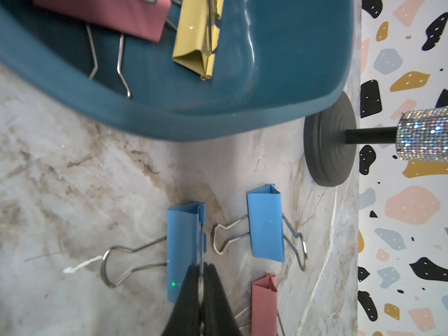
**Question:** If a scanner swept across the photo starting from its left edge, which would it reach first, the blue clip at (265, 215) or the yellow clip at (192, 54)?
**Answer:** the yellow clip

**Question:** When the gripper slides sideways to push the pink clip at (263, 288), which side of the gripper trails, right or left, from the camera's view?
**Answer:** left

**Question:** In image coordinates where x increases rightward, what sign, negative or positive, does the horizontal displacement from the yellow clip at (192, 54) to the pink clip at (263, 288) have?
**Answer:** positive

**Question:** Calling sorted(objects, key=lambda o: o.y) on pixel coordinates with y pointing down, which is first, the pink clip at (263, 288) or the yellow clip at (192, 54)?
**Answer:** the yellow clip

